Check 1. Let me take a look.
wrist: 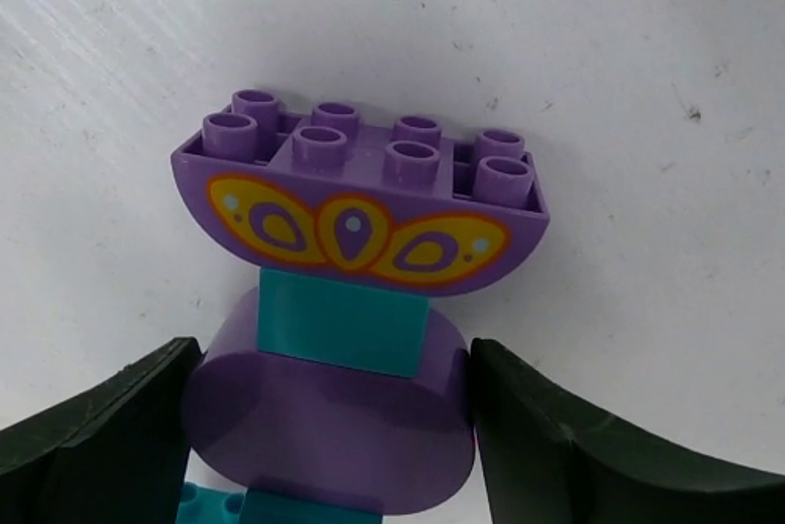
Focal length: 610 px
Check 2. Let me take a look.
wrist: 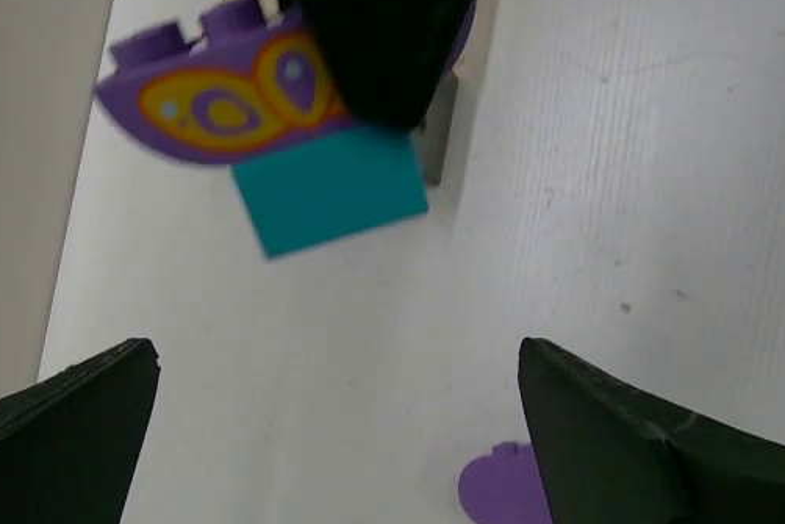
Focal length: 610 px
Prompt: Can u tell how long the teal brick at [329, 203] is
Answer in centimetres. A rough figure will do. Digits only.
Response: 3

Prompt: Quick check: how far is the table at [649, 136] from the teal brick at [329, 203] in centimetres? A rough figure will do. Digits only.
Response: 28

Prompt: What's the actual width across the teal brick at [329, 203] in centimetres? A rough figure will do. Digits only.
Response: 2

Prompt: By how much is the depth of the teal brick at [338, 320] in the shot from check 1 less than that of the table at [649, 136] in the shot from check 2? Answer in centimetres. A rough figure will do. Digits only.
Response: 22

